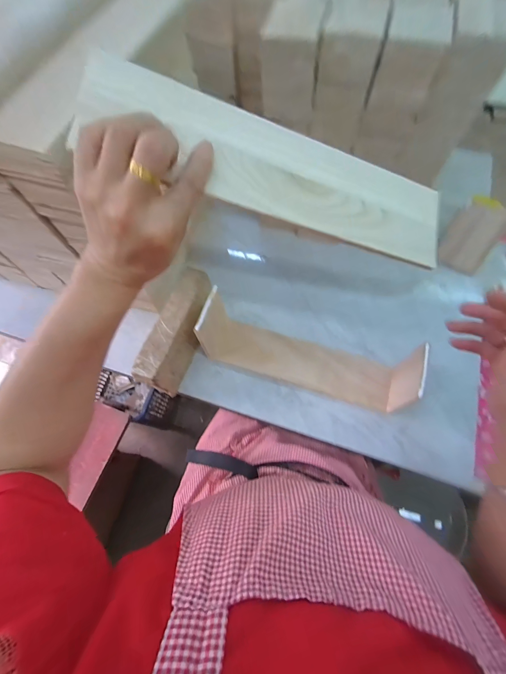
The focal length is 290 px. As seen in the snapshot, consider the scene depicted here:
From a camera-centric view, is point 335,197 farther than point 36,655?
Yes

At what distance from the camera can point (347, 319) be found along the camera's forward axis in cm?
57.3

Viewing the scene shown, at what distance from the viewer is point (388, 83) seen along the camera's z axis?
0.485 metres

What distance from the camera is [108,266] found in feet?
0.824

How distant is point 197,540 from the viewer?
0.218 metres

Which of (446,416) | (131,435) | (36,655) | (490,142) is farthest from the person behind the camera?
(131,435)

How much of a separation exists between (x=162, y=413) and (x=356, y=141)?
3.409 ft

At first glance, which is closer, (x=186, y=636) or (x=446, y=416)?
(x=186, y=636)

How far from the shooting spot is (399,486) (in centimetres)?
70.7

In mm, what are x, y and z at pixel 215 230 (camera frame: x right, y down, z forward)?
(-79, -221, 614)

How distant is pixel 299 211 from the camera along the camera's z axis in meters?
0.268

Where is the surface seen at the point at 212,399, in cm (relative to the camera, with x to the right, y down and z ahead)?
(-7.4, 11.7, 51.9)

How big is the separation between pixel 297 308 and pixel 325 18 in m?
0.448

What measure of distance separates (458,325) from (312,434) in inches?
10.68

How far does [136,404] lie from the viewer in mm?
1205

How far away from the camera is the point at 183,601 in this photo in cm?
16.9

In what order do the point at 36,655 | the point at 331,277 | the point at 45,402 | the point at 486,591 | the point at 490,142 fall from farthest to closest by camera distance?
the point at 490,142 > the point at 331,277 > the point at 486,591 > the point at 45,402 > the point at 36,655

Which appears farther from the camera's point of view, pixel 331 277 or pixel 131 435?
pixel 131 435

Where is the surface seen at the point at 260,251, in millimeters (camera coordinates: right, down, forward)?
(15, -180, 625)

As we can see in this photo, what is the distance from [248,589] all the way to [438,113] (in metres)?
0.704

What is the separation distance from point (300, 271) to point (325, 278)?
5.3cm

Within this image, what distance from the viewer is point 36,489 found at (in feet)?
0.707

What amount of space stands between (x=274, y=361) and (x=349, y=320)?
17.6cm
